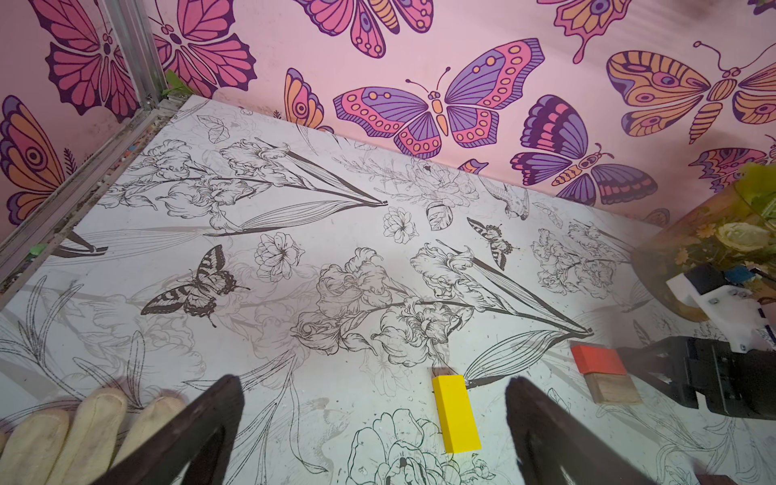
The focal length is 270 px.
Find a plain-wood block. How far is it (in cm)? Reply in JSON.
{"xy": [612, 389], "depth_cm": 32.8}
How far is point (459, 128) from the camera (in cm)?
50.5
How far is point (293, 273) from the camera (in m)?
0.32
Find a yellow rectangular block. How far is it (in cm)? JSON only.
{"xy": [456, 416], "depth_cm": 26.4}
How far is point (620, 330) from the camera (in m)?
0.41
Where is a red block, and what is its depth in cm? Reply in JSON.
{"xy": [596, 361], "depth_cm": 34.5}
